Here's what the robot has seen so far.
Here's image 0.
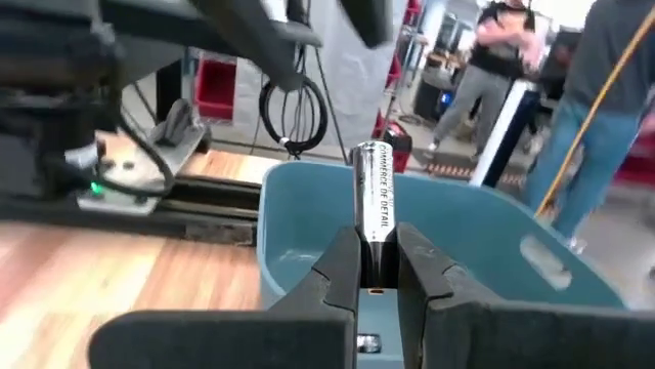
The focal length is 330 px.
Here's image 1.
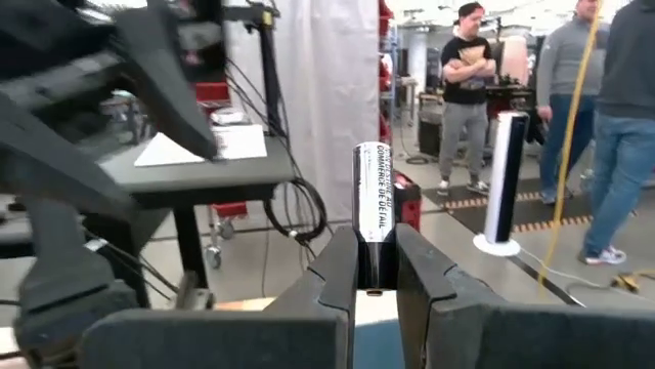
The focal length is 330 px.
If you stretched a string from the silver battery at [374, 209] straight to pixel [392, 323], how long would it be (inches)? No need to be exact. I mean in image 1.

11in

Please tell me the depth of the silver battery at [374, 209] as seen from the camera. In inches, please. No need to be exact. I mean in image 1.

4in

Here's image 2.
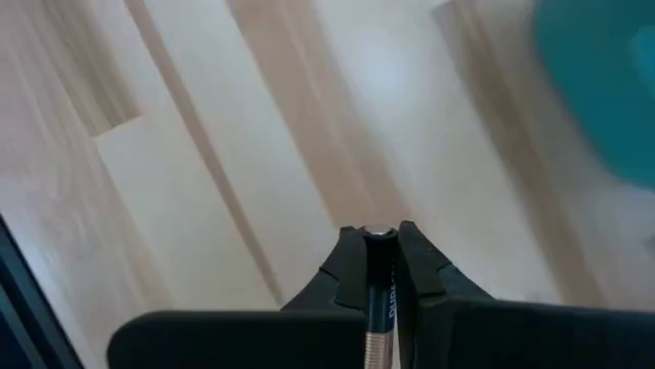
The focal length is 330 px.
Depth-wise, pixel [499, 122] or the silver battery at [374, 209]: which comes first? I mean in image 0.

the silver battery at [374, 209]

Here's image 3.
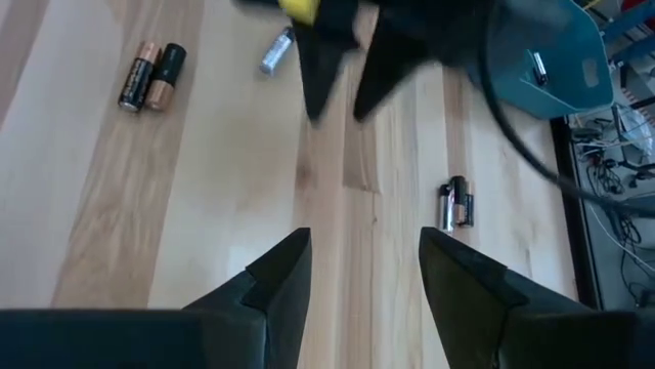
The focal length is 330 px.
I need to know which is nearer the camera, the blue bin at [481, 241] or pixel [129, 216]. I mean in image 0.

pixel [129, 216]

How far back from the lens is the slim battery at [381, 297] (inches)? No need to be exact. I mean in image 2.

3in

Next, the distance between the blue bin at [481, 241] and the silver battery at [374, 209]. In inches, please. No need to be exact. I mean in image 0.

8in

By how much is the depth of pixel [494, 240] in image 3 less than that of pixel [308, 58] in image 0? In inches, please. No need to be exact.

54in

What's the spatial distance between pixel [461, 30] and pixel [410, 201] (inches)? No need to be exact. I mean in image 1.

58in

